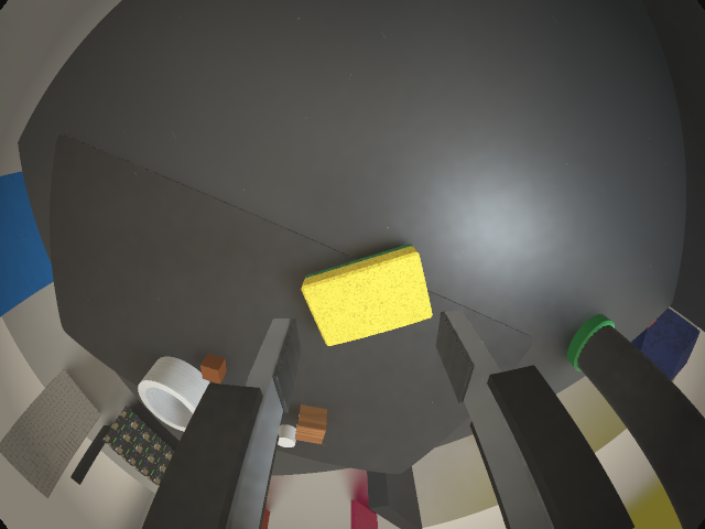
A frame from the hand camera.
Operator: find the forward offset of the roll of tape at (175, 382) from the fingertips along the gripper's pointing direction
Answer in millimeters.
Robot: roughly 70 mm
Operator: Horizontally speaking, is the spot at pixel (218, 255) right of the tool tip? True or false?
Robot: false
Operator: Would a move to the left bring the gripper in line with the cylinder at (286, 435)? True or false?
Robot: true
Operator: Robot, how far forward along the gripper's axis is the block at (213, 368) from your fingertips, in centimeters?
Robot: roughly 8.5 cm
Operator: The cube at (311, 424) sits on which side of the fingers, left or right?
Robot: left
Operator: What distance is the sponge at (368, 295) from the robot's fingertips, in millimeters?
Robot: roughly 86 mm
